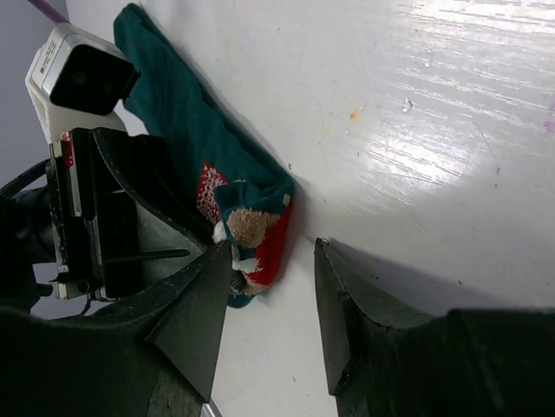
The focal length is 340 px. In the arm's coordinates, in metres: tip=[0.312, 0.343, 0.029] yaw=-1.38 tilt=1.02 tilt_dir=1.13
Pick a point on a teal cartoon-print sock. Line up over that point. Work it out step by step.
Teal cartoon-print sock: at (179, 117)
Going straight down, the gripper lands at: (302, 239)
Gap right in the image ≈ -0.103 m
Gap up in the image ≈ 0.050 m
Image right, in the arm's axes = (cos(yaw), sin(yaw)) = (cos(-1.38), sin(-1.38)) = (0.190, -0.982)
Image up, in the arm's axes = (-sin(yaw), cos(yaw)) = (0.982, 0.190)
Move = gap right · image right + gap up · image up = -0.103 · (0.190, -0.982) + 0.050 · (0.982, 0.190) = (0.030, 0.111) m
Target = tip + move = (0.312, 0.343) + (0.030, 0.111) = (0.342, 0.454) m
Length of the move = √(0.030² + 0.111²) = 0.115 m
Already lined up (within 0.02 m)? 0.115 ≥ 0.02, so no
